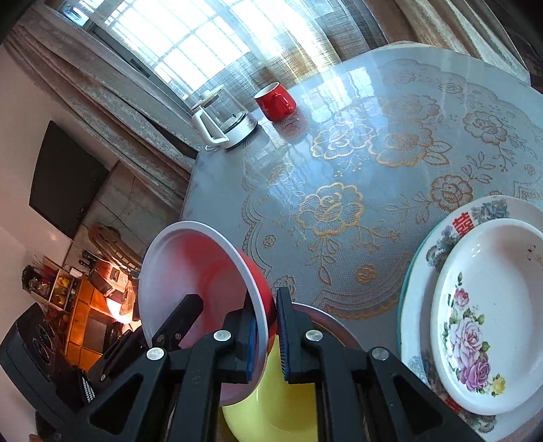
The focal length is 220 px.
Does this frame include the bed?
no
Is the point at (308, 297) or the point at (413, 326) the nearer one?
the point at (413, 326)
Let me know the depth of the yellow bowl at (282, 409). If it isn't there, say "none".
152 mm
